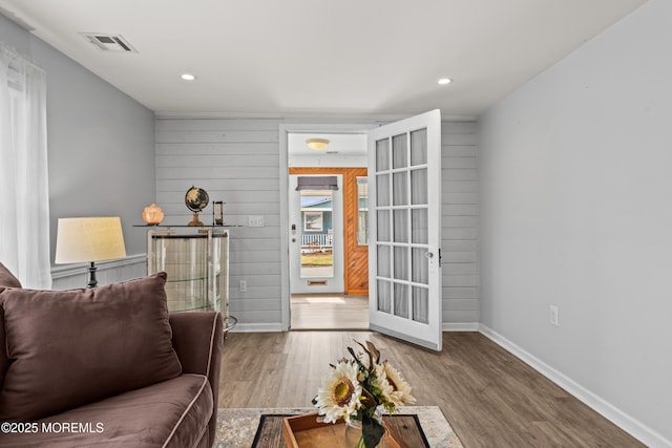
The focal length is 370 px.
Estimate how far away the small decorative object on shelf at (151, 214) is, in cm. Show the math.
Edge pixels: (153, 203), (153, 225)
Real size ≈ 20.4 cm
Size in pixels = 225 − 203 = 22 px
Depth = focal length × real size / size in pixels = 370 × 20.4 / 22 = 343.1 cm
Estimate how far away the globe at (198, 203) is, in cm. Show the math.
Edge pixels: (196, 186), (196, 226)
Real size ≈ 38.5 cm
Size in pixels = 226 − 186 = 40 px
Depth = focal length × real size / size in pixels = 370 × 38.5 / 40 = 356.1 cm
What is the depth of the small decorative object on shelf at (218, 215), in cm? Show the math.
Edge pixels: (217, 200), (218, 226)
Real size ≈ 26.2 cm
Size in pixels = √((218 − 217)² + (226 − 200)²) = 26 px
Depth = focal length × real size / size in pixels = 370 × 26.2 / 26 = 372.8 cm
